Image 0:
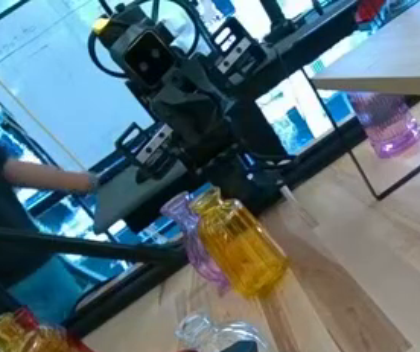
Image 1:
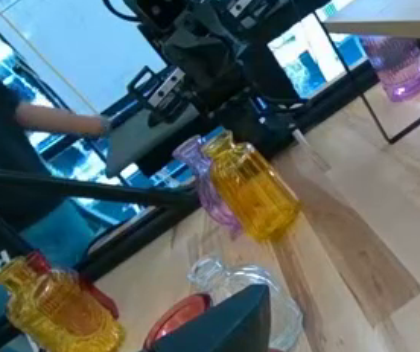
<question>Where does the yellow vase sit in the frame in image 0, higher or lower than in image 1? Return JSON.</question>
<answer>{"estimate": "lower"}</answer>
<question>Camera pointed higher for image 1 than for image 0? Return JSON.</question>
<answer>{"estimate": "no"}</answer>
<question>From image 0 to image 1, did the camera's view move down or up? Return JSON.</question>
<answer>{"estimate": "down"}</answer>
